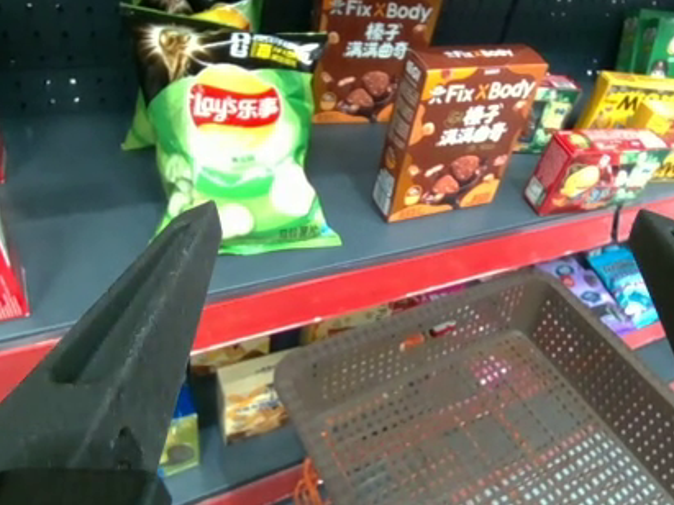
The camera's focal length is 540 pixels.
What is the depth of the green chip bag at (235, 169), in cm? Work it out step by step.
Physical span ~ 19.4 cm
Endpoints: (225, 28), (242, 253)
Span in the image = sqrt((242 - 225)**2 + (253 - 28)**2) = 226 px
Depth = focal length * physical span / span in the image = 540 * 19.4 / 226 = 46.4 cm
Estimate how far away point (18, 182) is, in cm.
49.2
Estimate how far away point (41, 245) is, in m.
0.445
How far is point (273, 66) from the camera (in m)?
0.481
